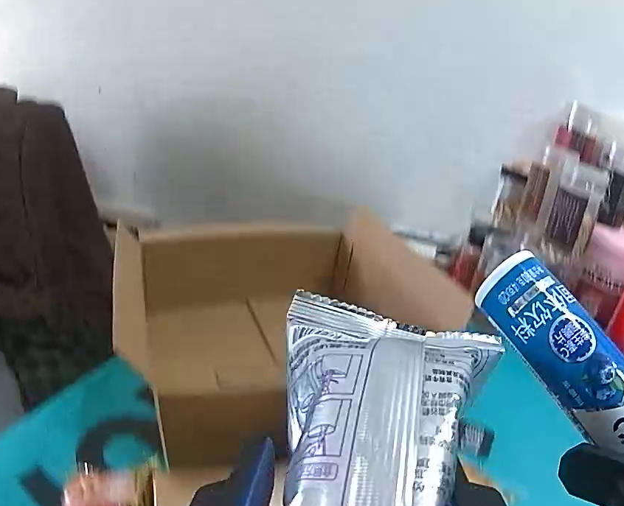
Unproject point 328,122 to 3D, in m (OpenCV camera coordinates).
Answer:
(0.025, -0.220, 0.737)

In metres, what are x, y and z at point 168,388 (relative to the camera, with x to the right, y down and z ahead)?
(-0.089, 0.080, 0.258)

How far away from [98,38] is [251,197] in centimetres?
56.1

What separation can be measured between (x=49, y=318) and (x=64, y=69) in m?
0.648

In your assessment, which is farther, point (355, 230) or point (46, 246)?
point (46, 246)

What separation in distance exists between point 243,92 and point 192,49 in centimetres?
15.1

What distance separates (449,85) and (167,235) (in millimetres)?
459

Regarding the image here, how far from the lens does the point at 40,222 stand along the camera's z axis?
75.4 centimetres

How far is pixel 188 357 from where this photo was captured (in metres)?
0.410

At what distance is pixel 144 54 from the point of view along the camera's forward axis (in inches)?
33.48

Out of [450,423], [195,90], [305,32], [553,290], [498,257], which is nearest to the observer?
[450,423]

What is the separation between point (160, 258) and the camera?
45.5cm

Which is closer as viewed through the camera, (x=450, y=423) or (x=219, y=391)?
(x=450, y=423)

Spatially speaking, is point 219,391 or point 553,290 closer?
point 553,290

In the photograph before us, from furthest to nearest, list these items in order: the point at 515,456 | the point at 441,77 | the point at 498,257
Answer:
the point at 441,77
the point at 498,257
the point at 515,456

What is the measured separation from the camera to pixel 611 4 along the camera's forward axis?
0.474m

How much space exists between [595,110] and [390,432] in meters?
0.613

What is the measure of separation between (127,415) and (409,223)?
53.4 cm

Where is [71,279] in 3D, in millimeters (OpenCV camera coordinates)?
(-486, 36, 822)

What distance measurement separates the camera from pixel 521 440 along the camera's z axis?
0.361m

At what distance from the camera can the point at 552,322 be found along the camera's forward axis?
12.6 cm

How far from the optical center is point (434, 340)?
0.113 metres

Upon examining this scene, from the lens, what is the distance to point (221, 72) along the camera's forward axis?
791 millimetres
